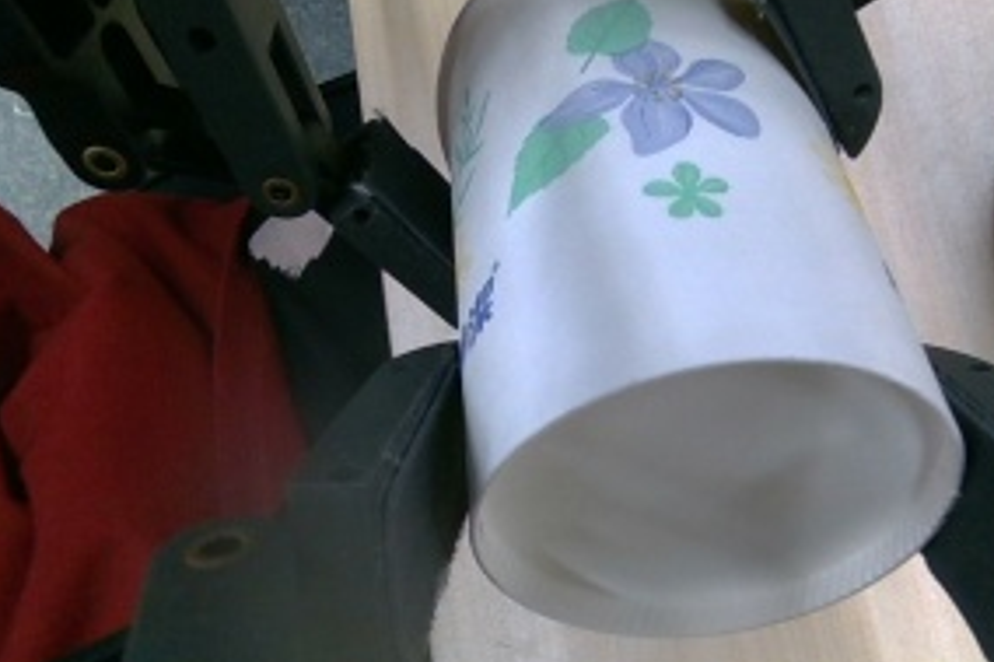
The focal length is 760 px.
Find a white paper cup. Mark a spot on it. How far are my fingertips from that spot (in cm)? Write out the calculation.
Where the fingertips would meet: at (671, 393), depth ≈ 11.2 cm
White paper cup: at (719, 446), depth ≈ 6.7 cm
Forward = object depth − fingertip depth = 6.7 − 11.2 = -4.5 cm
Right of the fingertips ≈ 0.1 cm
Down from the fingertips ≈ 0.2 cm
Total distance = √(forward² + right² + down²) = √((-4.5)² + 0.1² + 0.2²) = 4.5 cm
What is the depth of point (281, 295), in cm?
30.4
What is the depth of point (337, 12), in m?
1.014
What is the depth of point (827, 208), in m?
0.074
